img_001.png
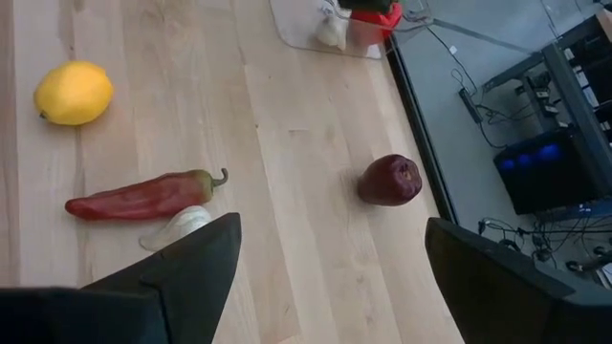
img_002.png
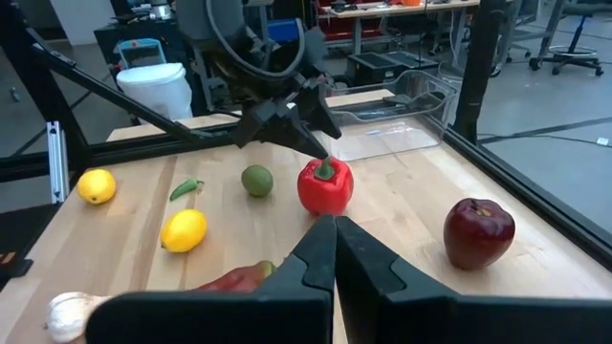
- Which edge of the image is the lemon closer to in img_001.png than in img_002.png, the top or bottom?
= top
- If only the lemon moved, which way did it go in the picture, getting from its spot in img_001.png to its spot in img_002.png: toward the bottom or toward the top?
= toward the bottom
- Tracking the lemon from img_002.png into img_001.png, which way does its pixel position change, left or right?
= left
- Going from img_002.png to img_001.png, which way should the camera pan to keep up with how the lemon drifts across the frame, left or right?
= left
